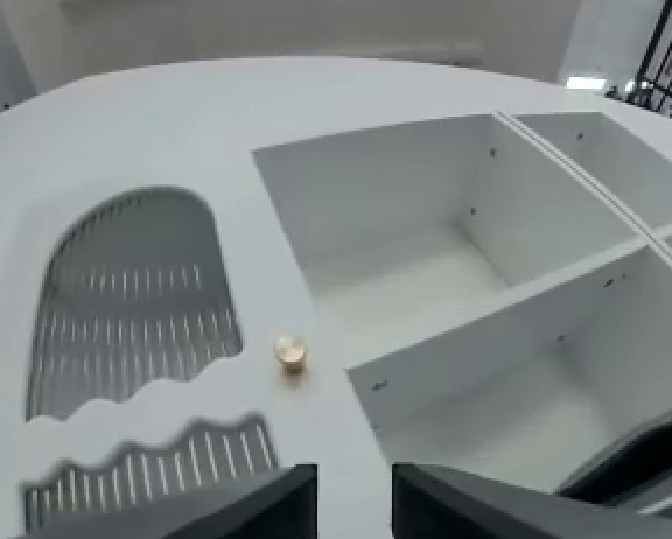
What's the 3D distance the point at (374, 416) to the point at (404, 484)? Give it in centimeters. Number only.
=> 27
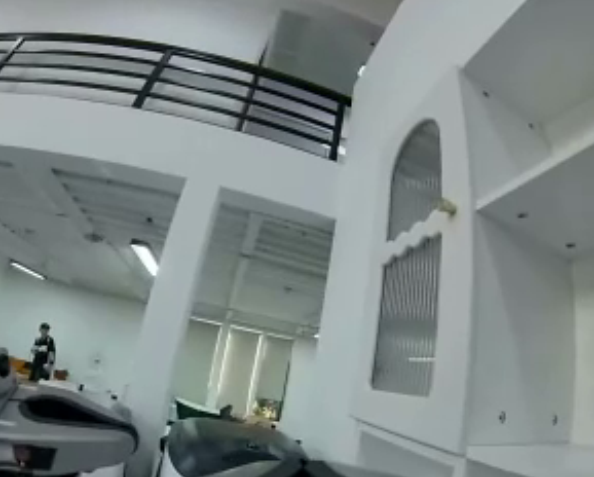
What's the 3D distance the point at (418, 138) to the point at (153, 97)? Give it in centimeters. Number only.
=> 228
